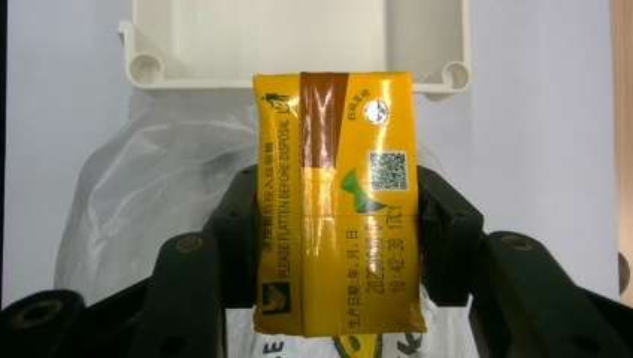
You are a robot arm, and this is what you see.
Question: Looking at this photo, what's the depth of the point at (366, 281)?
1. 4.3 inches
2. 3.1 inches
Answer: 2. 3.1 inches

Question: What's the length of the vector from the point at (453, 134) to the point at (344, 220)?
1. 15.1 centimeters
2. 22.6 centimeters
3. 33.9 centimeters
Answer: 2. 22.6 centimeters

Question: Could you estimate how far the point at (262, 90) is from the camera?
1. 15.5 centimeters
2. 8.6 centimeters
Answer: 2. 8.6 centimeters

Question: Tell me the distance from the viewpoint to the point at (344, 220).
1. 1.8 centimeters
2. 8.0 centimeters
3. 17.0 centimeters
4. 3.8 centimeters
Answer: 2. 8.0 centimeters

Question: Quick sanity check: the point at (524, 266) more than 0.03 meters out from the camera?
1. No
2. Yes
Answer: 2. Yes

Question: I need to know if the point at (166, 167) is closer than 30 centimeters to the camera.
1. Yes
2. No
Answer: 1. Yes

